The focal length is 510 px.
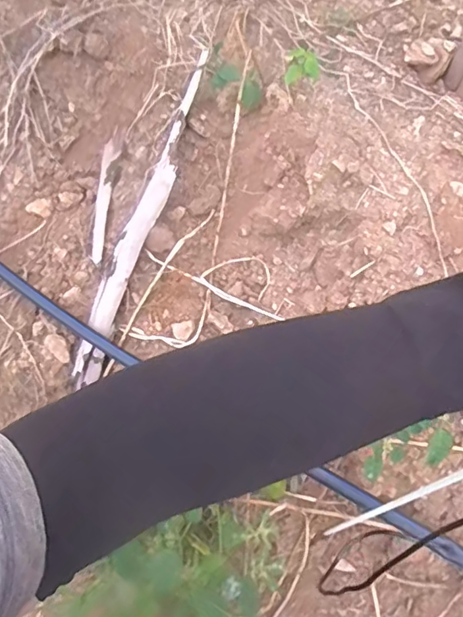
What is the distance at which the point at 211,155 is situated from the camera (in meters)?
1.038

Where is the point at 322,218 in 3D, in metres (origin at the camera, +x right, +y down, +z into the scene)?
(0.169, -0.169, 0.973)

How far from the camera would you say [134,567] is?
71.4cm

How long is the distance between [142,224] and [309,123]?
15.33 inches

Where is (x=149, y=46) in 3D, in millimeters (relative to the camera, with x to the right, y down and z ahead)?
(-176, -558, 1101)

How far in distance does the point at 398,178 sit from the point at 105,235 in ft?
1.898

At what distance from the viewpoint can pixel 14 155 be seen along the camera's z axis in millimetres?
1100

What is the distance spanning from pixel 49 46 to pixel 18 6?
0.153 m

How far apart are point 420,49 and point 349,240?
497 mm

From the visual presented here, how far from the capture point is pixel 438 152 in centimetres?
98.9

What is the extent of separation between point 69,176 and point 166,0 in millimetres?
480

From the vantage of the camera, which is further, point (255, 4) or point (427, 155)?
point (255, 4)

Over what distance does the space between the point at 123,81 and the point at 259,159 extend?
33.2 cm

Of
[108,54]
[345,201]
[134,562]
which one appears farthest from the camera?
[108,54]

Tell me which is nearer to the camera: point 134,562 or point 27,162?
point 134,562

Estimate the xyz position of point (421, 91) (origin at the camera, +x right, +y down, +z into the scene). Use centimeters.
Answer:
(38.1, -43.7, 106.6)

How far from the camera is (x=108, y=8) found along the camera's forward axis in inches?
45.06

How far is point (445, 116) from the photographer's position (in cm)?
103.4

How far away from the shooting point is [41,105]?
108.4cm

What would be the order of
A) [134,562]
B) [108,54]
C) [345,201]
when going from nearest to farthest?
[134,562]
[345,201]
[108,54]

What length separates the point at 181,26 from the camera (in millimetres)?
1142

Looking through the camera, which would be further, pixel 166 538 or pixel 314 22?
pixel 314 22

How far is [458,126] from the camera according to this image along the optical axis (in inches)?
40.15
